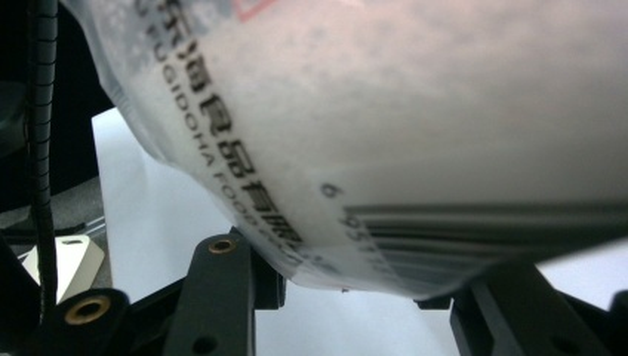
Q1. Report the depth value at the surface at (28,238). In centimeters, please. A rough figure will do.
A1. Approx. 114 cm.

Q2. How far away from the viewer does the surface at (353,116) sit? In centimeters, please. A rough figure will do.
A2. Approx. 4 cm.

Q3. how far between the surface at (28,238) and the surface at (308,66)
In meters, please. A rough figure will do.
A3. Approx. 1.51 m.

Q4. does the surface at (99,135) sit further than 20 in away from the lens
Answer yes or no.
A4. No.

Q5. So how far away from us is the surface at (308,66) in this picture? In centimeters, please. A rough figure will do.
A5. Approx. 4 cm.

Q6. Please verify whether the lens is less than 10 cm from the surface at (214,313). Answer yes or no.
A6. Yes.

